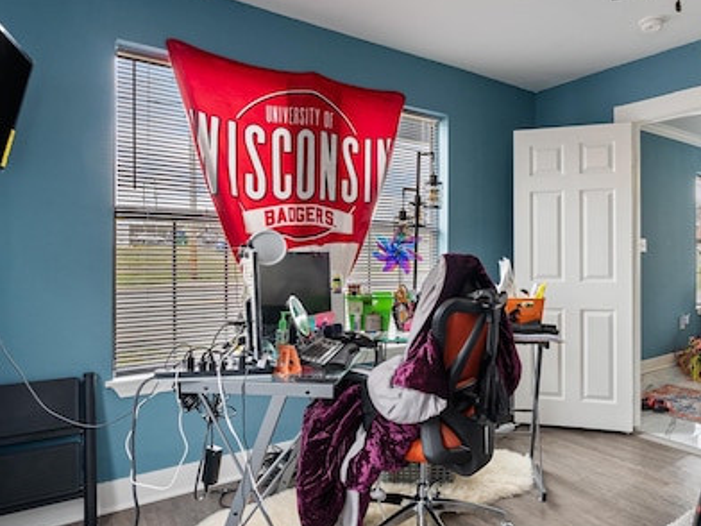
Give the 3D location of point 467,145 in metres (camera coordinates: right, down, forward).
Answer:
(0.91, -0.89, 3.71)

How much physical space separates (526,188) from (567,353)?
126cm

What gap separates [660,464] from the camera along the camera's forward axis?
2720 mm

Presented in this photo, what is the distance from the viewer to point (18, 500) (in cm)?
232

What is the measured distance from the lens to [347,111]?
316 centimetres

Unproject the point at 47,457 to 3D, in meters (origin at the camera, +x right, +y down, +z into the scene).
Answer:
(-1.26, 0.82, 2.38)

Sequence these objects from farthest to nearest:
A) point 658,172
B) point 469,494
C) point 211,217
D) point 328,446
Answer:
point 658,172 → point 211,217 → point 469,494 → point 328,446

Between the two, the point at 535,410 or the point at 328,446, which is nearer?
the point at 328,446

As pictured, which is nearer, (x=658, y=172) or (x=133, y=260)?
(x=133, y=260)

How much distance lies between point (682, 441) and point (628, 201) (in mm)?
1656

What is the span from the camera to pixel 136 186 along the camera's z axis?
272 centimetres

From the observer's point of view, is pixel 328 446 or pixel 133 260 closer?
pixel 328 446

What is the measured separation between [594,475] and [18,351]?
2911 millimetres

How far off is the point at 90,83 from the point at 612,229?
3.22 meters

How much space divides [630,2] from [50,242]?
10.4 feet

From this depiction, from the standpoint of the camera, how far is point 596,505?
2.30 metres

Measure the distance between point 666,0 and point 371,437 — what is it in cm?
273

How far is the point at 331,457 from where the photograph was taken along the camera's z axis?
1.93 m

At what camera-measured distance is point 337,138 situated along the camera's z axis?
3107 mm

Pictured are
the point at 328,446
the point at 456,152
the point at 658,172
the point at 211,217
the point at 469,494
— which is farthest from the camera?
the point at 658,172

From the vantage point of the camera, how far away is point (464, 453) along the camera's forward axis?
1794 mm

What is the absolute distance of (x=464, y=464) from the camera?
1805 mm

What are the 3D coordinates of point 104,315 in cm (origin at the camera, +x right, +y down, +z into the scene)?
(-114, 25, 261)
